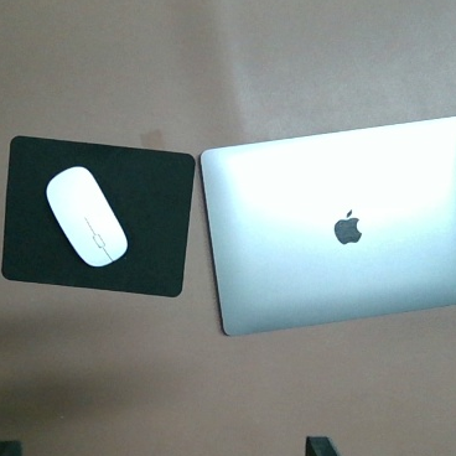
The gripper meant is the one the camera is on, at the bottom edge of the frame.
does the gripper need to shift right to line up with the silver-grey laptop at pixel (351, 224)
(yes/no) yes
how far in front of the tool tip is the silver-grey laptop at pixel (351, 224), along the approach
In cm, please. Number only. 38.2
